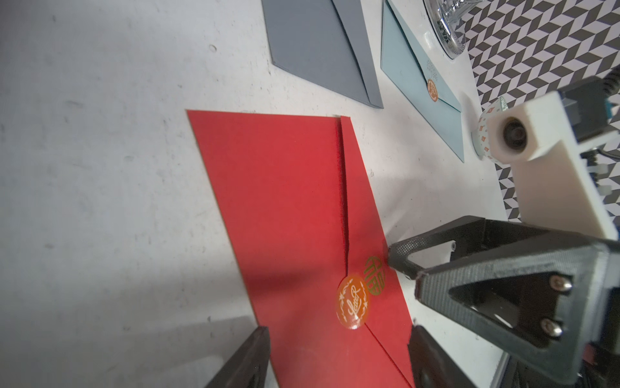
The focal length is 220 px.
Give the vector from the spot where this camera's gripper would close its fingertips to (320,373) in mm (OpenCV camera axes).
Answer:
(-5, 32, 21)

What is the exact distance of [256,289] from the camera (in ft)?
0.334

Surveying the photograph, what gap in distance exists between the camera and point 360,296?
0.146 metres

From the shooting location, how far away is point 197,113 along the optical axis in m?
0.099

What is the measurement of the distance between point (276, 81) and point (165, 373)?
141 millimetres

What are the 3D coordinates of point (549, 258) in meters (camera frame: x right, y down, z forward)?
(0.102, 0.021, 0.100)

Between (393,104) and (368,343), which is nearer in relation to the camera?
(368,343)

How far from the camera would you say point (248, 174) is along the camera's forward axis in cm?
10.9

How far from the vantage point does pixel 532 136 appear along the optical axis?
0.397 ft

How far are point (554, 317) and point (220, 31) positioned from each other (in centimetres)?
21.2

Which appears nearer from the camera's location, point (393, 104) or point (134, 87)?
point (134, 87)

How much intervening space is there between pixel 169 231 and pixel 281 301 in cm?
5.7

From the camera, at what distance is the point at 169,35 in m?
0.097

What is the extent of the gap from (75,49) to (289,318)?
0.423 ft

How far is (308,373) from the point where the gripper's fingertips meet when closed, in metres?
0.034

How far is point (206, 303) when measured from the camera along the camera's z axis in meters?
0.088

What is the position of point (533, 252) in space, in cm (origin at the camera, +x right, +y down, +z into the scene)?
(9.7, 1.9, 10.3)

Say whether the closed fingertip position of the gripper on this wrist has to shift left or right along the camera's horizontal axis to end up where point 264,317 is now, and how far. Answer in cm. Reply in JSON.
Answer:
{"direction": "left", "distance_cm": 3.1}

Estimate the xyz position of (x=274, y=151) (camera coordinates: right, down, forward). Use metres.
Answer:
(-0.030, -0.030, 0.122)

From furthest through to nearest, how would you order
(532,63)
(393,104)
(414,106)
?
1. (532,63)
2. (414,106)
3. (393,104)

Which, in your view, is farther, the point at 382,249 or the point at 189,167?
the point at 382,249

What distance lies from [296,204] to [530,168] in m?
0.148

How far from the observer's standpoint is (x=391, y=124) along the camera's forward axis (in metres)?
0.219

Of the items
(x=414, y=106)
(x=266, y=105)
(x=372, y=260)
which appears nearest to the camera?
(x=266, y=105)

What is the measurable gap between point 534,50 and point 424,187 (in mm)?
554

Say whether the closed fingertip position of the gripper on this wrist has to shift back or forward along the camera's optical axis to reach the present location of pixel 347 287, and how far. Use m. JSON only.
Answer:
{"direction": "forward", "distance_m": 0.044}

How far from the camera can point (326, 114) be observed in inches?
6.20
